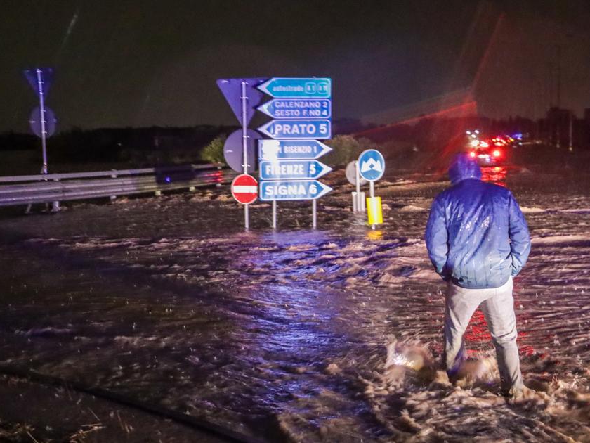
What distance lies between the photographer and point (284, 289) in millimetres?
10265

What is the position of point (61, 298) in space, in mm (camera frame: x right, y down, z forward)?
(-2984, 983, 9680)

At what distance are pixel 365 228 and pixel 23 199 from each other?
1061cm

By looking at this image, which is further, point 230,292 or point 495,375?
point 230,292

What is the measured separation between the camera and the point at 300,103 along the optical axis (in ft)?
54.9

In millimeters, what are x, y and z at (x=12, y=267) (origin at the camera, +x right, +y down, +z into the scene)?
(-4514, 737, 12108)

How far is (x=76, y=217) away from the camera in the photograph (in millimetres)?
20271

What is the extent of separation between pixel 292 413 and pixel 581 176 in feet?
97.7

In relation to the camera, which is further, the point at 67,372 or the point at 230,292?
the point at 230,292

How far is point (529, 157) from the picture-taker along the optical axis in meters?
54.4

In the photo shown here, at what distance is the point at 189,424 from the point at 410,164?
47.3 meters

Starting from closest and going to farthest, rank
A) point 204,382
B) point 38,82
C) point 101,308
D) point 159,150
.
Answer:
point 204,382 < point 101,308 < point 38,82 < point 159,150

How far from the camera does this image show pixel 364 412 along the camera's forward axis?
5.60 metres

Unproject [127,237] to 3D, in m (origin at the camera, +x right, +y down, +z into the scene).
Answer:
(-3.47, 0.33, 15.74)

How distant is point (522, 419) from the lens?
537 cm

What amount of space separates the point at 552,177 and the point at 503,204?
28536mm

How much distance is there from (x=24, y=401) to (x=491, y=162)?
3850cm

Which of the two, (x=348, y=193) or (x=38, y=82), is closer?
(x=38, y=82)

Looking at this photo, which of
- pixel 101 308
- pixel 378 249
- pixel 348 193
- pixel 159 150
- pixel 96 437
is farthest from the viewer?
pixel 159 150

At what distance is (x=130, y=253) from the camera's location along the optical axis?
1353 centimetres

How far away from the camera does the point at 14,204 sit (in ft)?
70.0

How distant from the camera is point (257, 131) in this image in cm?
1670

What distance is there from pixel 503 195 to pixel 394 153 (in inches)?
2661
